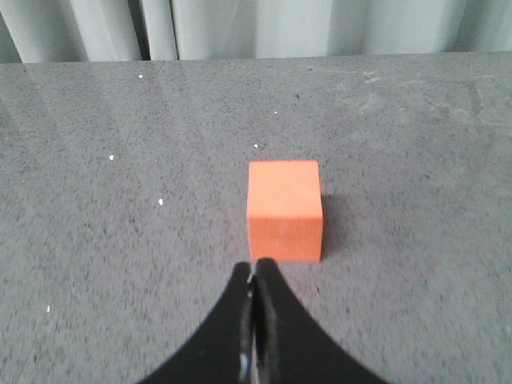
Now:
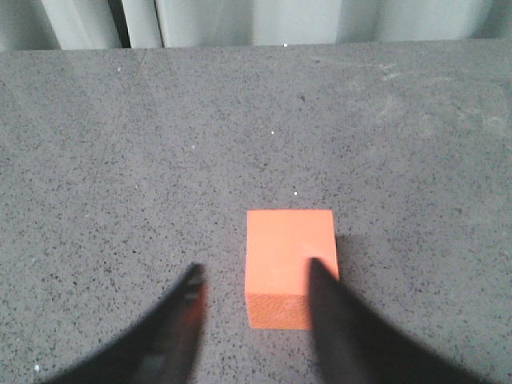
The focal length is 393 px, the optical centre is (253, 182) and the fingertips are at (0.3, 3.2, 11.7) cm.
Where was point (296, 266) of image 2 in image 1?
[288, 199]
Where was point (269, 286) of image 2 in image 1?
[266, 212]
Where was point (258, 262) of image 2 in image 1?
[258, 197]
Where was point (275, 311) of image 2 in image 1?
[271, 237]
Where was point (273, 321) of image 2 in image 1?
[270, 249]
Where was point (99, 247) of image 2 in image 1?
[125, 204]
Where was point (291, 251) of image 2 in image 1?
[284, 188]
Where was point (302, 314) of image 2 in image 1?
[293, 241]
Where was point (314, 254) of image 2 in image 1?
[303, 191]
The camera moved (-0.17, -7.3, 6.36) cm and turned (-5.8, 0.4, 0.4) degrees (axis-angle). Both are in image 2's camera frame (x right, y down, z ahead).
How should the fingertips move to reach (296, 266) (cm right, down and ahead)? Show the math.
Match in image 1: (288, 199)
Lens distortion: small
Corrected for the turn = (288, 199) rotated by (5.8, -0.4, -0.4) degrees = (285, 159)
Disparity in y = 159 − 266 = -107 px
Pixels from centre = 159 − 182 = -23 px
Depth = (focal length × move down − pixels from centre × move ahead) / disparity = (393 × (-7.3) − (-23) × 6.36) / (-107) = (-2868.9 − (-146.28)) / (-107) = -2722.62 / (-107) = 25.4 cm
Right of the camera = (x − centre x) × depth / focal length = (296 − 253) × 25.4 / 393 = 2.8 cm
Down from the camera = (y − centre y) × depth / focal length = (266 − 182) × 25.4 / 393 = 5.4 cm
Offset = (right, down, depth) − fingertips = (2.8, 5.4, 25.4) − (0.3, 3.2, 11.7) = (2.5, 2.2, 13.7) cm
Would the fingertips close on that exact spot? no
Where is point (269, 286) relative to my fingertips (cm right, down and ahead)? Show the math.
Match in image 1: (266, 212)
Lens distortion: small
Corrected for the turn = (266, 212) rotated by (5.8, -0.4, -0.4) degrees = (263, 172)
Disparity in y = 172 − 286 = -114 px
Pixels from centre = 172 − 182 = -10 px
Depth = (focal length × move down − pixels from centre × move ahead) / disparity = (393 × (-7.3) − (-10) × 6.36) / (-114) = (-2868.9 − (-63.6)) / (-114) = -2805.3 / (-114) = 24.6 cm
Right of the camera = (x − centre x) × depth / focal length = (269 − 253) × 24.6 / 393 = 1.0 cm
Down from the camera = (y − centre y) × depth / focal length = (286 − 182) × 24.6 / 393 = 6.5 cm
Offset = (right, down, depth) − fingertips = (1.0, 6.5, 24.6) − (0.3, 3.2, 11.7) = (0.7, 3.3, 12.9) cm
Would the fingertips close on that exact spot? no
